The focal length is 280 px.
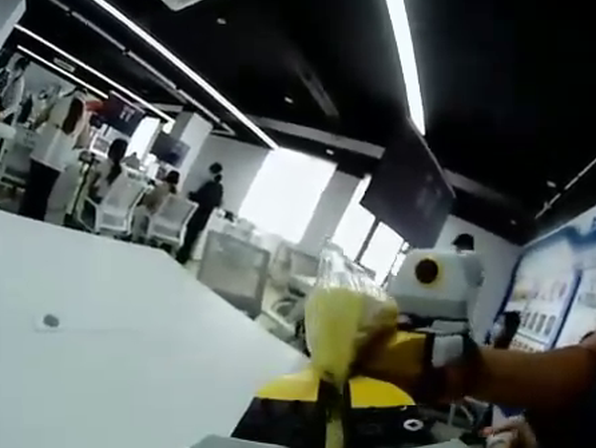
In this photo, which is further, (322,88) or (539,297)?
(322,88)

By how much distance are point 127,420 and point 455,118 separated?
10.388 ft

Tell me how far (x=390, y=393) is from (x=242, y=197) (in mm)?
5394

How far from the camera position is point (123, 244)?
3.250 ft

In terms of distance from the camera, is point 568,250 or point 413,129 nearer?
point 413,129

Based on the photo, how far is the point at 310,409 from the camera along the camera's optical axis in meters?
0.076

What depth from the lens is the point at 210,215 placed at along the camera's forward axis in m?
3.484

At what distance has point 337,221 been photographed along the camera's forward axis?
4.607m

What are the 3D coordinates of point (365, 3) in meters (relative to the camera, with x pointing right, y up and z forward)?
(0.458, 1.778, 1.708)

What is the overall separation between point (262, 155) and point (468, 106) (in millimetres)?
4011

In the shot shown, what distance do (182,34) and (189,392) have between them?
401.8 centimetres

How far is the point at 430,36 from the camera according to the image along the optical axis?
1.667 metres

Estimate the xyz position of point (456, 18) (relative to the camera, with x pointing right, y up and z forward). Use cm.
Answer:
(103.3, 148.5, 136.1)

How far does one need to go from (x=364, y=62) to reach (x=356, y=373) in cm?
299.1

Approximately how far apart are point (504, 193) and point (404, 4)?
2656mm

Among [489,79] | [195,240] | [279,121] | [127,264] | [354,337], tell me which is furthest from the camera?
[279,121]

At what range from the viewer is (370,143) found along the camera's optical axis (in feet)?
12.869

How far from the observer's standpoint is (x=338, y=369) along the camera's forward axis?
0.101m

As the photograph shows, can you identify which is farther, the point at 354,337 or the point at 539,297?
the point at 539,297

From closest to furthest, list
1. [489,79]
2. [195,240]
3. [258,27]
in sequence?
[489,79]
[258,27]
[195,240]

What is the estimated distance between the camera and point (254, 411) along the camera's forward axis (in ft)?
0.248

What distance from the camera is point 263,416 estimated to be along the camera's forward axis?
73mm

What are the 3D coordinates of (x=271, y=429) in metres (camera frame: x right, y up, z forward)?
(-0.010, -0.058, 0.066)
